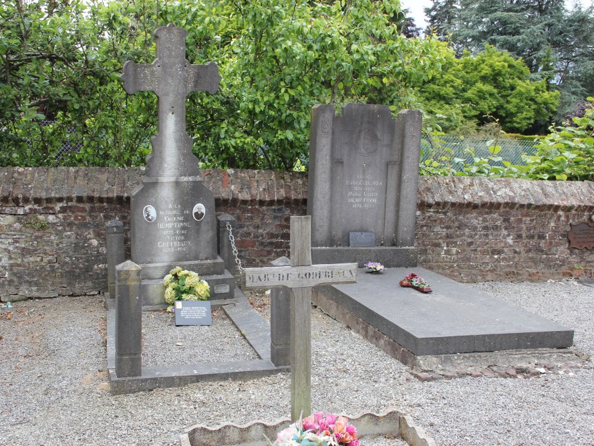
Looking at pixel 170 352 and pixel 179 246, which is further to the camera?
pixel 179 246

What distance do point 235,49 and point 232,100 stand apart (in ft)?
2.44

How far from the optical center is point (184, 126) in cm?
723

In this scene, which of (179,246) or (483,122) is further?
(483,122)

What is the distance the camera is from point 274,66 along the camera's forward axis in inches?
340

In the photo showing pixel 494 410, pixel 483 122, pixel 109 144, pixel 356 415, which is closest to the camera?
pixel 356 415

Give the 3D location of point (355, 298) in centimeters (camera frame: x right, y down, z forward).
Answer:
(63, 81, 631)

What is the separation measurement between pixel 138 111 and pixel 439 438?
634cm

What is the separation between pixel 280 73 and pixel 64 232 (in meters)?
3.76

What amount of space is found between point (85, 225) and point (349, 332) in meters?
3.63

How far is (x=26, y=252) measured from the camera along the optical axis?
7.25 m

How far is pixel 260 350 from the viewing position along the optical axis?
5405mm

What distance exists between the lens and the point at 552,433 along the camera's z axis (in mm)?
4003

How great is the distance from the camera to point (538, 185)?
918cm

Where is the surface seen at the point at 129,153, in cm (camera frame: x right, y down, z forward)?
(-244, -102, 856)

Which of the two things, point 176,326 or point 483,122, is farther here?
point 483,122

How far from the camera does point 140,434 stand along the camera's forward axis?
3.89m

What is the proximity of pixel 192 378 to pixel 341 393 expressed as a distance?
1.21 meters

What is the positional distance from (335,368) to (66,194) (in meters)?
4.15

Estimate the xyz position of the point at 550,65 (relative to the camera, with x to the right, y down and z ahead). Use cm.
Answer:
(1302, -811, 3016)

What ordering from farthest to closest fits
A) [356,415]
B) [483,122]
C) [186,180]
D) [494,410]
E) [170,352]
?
[483,122]
[186,180]
[170,352]
[494,410]
[356,415]

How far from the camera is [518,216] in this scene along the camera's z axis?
8908 mm

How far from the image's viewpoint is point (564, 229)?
912cm
